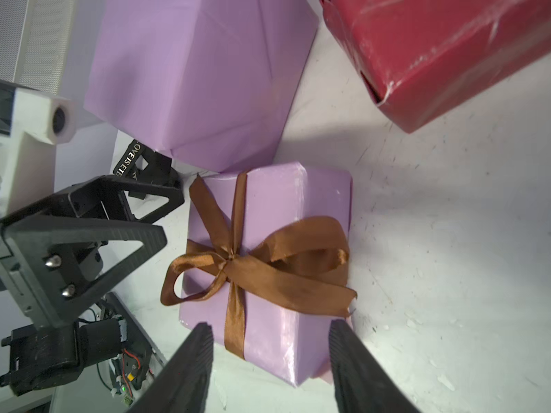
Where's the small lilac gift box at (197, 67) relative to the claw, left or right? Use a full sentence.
In the photo, the small lilac gift box at (197, 67) is found to the left of the gripper.
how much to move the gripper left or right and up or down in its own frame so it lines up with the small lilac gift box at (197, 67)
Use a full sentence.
The in-plane displacement from the gripper axis to the small lilac gift box at (197, 67) amounts to 2.0 inches left and 3.7 inches up.
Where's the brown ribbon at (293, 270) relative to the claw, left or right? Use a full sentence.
In the photo, the brown ribbon at (293, 270) is found to the right of the gripper.
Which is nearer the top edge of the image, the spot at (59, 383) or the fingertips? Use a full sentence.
The fingertips are closer to the top edge than the spot at (59, 383).
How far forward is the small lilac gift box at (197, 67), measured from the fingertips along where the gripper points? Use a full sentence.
The approach depth from the fingertips to the small lilac gift box at (197, 67) is about 4.8 inches.
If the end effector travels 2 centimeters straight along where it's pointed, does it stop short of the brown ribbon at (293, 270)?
Yes
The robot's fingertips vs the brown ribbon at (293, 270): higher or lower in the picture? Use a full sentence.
In the picture, the robot's fingertips appear lower than the brown ribbon at (293, 270).
